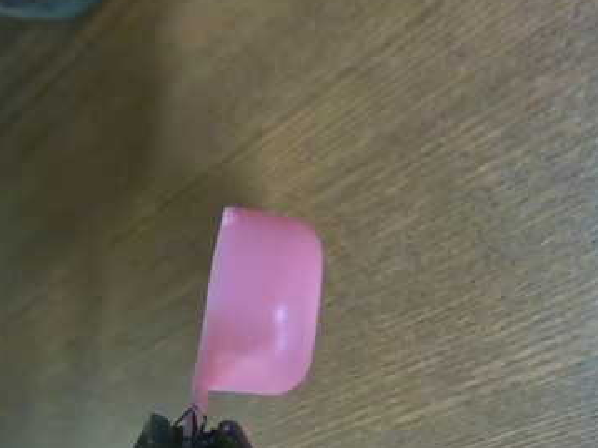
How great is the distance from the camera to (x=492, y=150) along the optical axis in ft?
0.568

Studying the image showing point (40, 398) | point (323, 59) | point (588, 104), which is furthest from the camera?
point (40, 398)

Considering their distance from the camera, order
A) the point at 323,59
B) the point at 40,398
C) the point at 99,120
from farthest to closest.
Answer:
the point at 40,398
the point at 99,120
the point at 323,59

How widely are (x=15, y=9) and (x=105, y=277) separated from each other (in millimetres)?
108

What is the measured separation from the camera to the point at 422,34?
0.578 feet

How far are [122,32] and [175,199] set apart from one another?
69mm

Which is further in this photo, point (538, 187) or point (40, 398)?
point (40, 398)

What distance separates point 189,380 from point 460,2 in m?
0.161

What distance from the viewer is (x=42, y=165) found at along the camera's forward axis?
22.5 centimetres

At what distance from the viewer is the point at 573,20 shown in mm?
165

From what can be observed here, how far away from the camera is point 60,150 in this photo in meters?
0.221

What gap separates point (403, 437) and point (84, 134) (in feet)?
0.552

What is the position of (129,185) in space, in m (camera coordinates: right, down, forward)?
(-0.069, -0.016, 0.212)

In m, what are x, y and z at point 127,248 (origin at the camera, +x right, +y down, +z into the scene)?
(-0.071, 0.010, 0.214)

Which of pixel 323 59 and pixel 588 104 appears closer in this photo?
pixel 588 104

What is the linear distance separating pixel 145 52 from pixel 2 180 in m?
0.094

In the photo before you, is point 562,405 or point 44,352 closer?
point 562,405

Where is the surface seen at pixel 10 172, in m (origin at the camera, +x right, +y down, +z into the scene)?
(-0.132, -0.024, 0.230)

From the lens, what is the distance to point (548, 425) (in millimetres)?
174

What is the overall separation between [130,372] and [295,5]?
0.511 ft

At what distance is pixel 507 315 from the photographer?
0.175m

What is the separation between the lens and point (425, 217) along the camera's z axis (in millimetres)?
180

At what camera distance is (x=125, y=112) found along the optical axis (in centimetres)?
21.0
